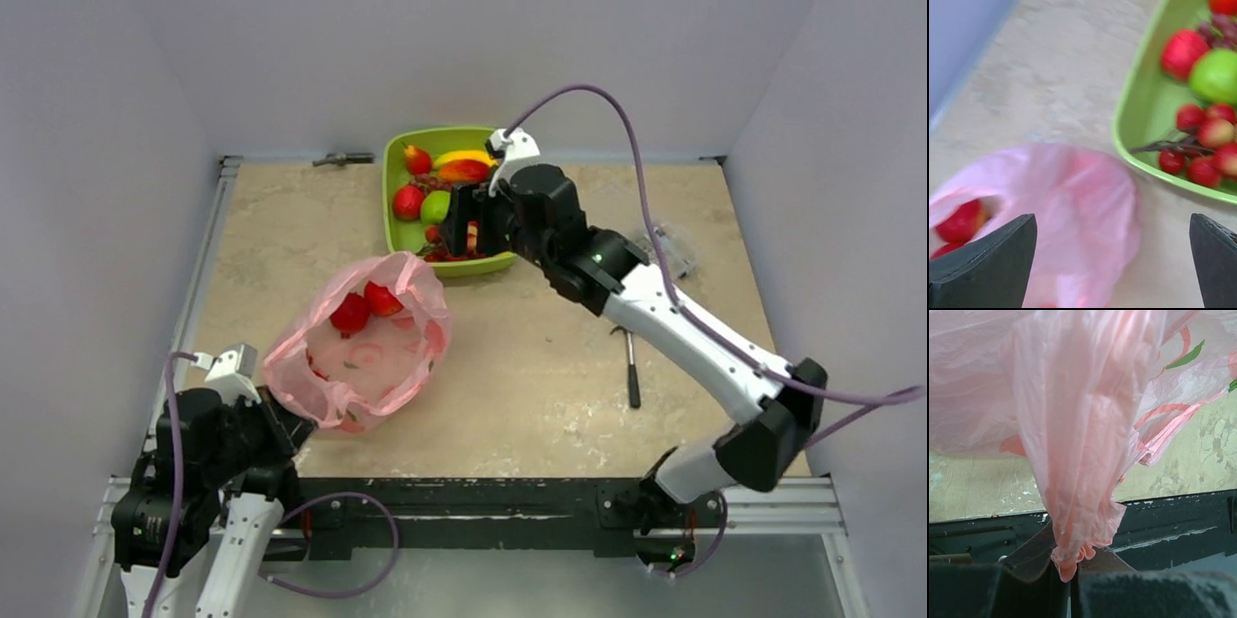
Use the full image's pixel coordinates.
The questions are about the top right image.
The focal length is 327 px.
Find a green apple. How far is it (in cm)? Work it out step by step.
Pixel: (1220, 75)
Endpoints: (1212, 102), (1230, 49)
Span in pixels = sqrt((1230 - 1212)^2 + (102 - 49)^2) = 56 px
Real span: about 7.0 cm
Distance = focal length * real span / span in pixels = 327 * 7.0 / 56 = 40.9 cm
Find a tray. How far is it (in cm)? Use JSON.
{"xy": [1145, 109], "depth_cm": 47.4}
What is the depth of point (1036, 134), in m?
0.549
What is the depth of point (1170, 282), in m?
0.415
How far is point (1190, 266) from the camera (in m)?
0.414
